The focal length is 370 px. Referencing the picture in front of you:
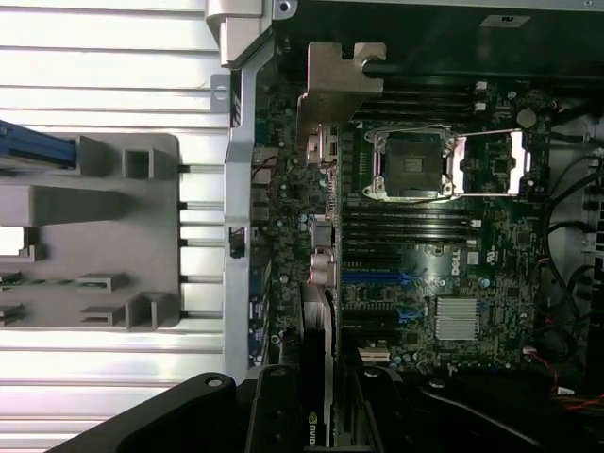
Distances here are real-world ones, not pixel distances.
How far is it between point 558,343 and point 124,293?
470 millimetres

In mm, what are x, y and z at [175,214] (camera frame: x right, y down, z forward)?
(-135, -17, 397)

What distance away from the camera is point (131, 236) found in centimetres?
39.8

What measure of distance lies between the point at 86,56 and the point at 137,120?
0.276ft

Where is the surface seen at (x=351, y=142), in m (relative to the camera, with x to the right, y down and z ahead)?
(0.051, -0.090, 0.378)

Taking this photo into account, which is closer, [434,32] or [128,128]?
[434,32]

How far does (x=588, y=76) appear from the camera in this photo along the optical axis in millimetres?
368

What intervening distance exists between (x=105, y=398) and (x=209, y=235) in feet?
0.725

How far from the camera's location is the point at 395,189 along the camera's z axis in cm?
38.1

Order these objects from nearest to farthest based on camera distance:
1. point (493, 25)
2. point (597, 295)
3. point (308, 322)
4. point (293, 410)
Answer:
point (293, 410) → point (308, 322) → point (493, 25) → point (597, 295)

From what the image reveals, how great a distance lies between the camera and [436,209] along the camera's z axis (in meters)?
0.384

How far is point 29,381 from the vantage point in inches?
16.27

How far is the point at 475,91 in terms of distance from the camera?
363 mm

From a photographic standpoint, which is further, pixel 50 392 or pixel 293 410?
pixel 50 392

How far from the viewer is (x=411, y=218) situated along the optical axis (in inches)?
15.12

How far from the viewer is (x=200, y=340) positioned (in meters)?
0.412

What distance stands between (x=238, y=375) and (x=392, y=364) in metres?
0.207

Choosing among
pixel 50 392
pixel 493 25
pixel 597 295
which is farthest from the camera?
pixel 50 392

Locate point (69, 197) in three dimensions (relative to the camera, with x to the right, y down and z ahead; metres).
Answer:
(-0.190, -0.027, 0.301)

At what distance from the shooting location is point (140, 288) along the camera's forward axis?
401 mm

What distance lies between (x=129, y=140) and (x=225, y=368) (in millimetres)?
273

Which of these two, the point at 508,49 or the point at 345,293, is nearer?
the point at 508,49

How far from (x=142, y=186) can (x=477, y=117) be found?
1.164 feet
